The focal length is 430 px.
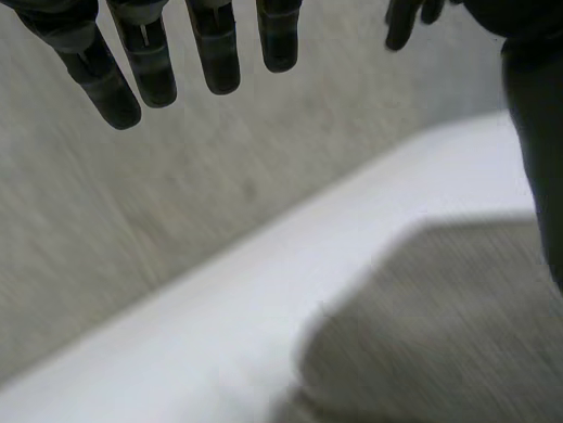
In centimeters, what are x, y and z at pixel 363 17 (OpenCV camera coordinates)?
(16.6, -38.9, 87.0)

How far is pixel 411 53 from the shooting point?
36.82 inches

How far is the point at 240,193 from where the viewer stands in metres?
0.733

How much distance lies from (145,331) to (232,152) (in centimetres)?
32.8

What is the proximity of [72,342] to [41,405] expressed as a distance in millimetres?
144

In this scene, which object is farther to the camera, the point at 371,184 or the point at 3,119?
the point at 371,184

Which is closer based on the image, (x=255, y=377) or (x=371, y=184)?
(x=255, y=377)

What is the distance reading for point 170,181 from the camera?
26.68 inches

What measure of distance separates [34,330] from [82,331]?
6.2 centimetres

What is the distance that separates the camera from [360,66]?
2.835 feet

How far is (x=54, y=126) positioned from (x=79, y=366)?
0.327 m

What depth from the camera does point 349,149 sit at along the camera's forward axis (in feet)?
2.781

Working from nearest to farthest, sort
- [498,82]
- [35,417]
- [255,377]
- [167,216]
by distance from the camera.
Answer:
[255,377], [35,417], [167,216], [498,82]

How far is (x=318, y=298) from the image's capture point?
44.5 centimetres

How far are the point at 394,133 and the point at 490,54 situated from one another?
40.3 cm

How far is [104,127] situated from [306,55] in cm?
38.6

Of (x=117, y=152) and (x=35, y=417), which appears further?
(x=117, y=152)

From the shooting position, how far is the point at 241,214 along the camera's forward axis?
73.4 centimetres

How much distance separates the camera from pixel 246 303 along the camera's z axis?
0.501 m

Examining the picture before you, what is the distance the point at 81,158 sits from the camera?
0.617 metres

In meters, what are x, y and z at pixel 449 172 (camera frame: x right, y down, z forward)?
(0.265, -0.060, 0.669)

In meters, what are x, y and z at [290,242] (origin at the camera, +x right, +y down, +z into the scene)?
(0.013, 0.046, 0.633)

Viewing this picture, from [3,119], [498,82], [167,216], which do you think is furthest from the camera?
[498,82]
